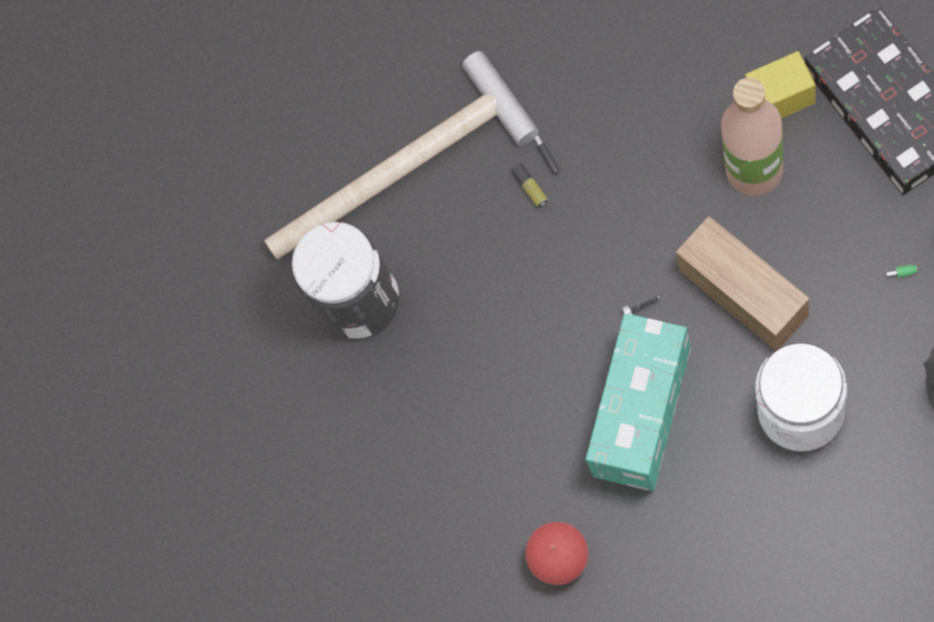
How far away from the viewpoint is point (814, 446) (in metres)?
2.42

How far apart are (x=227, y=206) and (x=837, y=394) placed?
2.301ft

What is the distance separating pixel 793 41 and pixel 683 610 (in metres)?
0.62

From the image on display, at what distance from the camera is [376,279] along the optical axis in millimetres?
2407

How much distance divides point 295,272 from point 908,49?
26.73 inches

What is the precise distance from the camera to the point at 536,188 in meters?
2.53

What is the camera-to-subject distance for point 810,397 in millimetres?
2327

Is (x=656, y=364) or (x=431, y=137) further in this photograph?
(x=431, y=137)

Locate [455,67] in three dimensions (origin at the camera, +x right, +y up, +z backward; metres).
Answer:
(-0.012, 0.264, -2.597)

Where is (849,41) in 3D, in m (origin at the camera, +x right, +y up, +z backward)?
(0.400, 0.282, -2.501)

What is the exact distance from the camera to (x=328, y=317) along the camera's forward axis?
96.40 inches

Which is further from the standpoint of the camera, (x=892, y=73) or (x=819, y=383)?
(x=892, y=73)

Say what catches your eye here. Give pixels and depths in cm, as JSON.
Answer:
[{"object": "block", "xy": [742, 284], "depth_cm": 241.8}, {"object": "plug", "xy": [547, 155], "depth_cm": 254.7}]

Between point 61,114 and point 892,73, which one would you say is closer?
point 892,73

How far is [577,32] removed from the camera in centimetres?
258.8

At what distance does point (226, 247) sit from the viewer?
257.9 cm

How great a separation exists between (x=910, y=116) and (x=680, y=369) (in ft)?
1.17

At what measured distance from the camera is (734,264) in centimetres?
242.4
